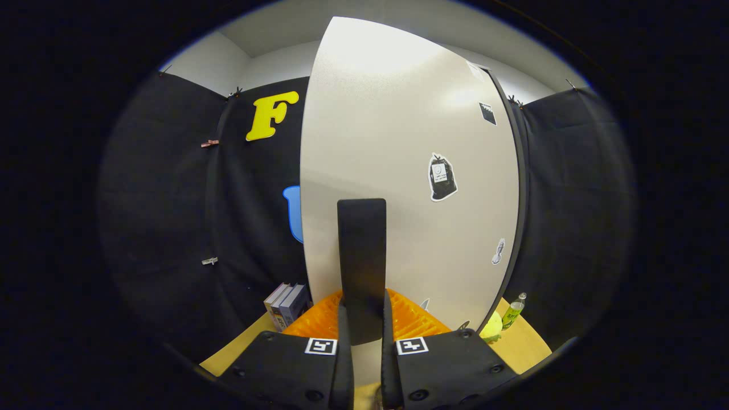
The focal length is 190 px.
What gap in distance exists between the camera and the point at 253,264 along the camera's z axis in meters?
0.705

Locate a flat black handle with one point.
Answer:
(361,256)

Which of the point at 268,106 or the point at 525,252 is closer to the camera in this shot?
the point at 268,106

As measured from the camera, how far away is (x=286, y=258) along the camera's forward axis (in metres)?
0.724

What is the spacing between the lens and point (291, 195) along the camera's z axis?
2.358 feet

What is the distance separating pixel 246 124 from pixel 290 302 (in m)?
0.918

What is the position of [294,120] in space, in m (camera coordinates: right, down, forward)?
(-0.343, -0.484, 0.711)

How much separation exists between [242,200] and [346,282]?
0.808 m

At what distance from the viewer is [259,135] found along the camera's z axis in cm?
69.5

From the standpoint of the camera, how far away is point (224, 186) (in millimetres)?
678

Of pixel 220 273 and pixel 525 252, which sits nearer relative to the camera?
pixel 220 273

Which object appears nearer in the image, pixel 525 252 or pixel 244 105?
pixel 244 105

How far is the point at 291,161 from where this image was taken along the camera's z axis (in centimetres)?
71.7

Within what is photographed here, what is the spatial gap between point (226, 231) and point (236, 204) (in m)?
0.160

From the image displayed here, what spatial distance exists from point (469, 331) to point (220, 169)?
3.378 feet

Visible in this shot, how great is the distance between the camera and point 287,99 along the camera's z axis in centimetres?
70.1

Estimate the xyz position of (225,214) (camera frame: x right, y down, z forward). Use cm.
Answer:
(-67.0, 1.3, 68.0)

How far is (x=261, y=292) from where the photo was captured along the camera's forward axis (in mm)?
713
